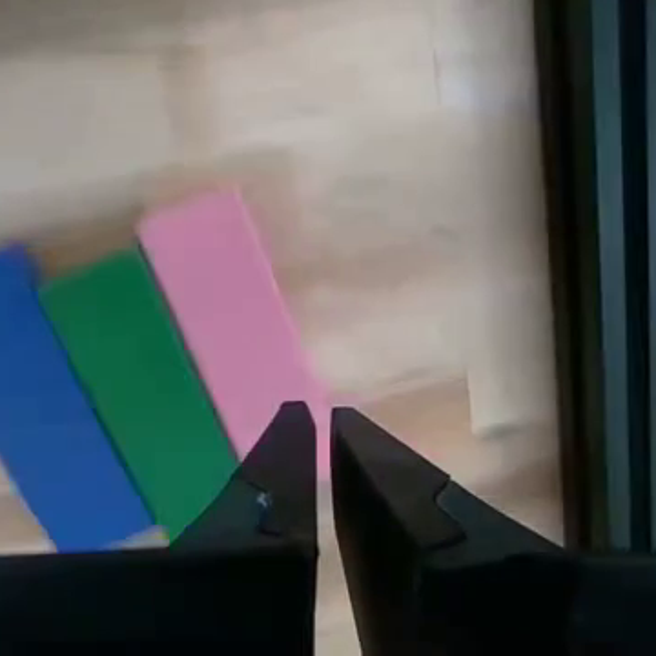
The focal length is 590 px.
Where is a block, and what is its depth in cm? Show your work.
Location: (144, 394)
Edges: (98, 415), (193, 370)
Size in the image = sqrt((193 - 98)**2 + (415 - 370)**2) = 105 px
Real size ~ 2.5 cm
Distance from the camera = focal length * real size / size in the image = 590 * 2.5 / 105 = 14.0 cm
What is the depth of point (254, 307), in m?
0.14
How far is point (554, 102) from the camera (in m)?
0.15
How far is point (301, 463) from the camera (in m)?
0.08
